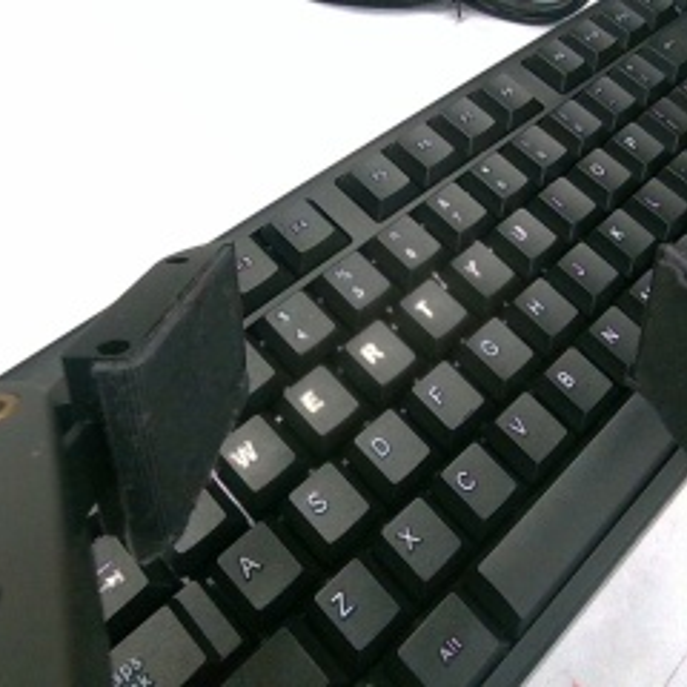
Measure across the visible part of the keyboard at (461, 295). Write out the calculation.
Physical span ≈ 12.7 cm
Opposite edges: (313, 179), (686, 472)
Span in pixels = √((686 - 313)² + (472 - 179)²) = 474 px
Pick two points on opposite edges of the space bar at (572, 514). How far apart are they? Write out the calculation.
Physical span ≈ 1.5 cm
Opposite edges: (547, 492), (599, 537)
Span in pixels = √((599 - 547)² + (537 - 492)²) = 69 px
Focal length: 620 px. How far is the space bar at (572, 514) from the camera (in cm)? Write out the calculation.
Depth = focal length × physical span / span in pixels = 620 × 1.5 / 69 = 13.5 cm
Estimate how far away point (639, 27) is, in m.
0.222
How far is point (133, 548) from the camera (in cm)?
8.3
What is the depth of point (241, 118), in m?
0.210
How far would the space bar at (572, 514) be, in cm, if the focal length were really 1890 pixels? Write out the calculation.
Depth = focal length × physical span / span in pixels = 1890 × 1.5 / 69 = 41.1 cm
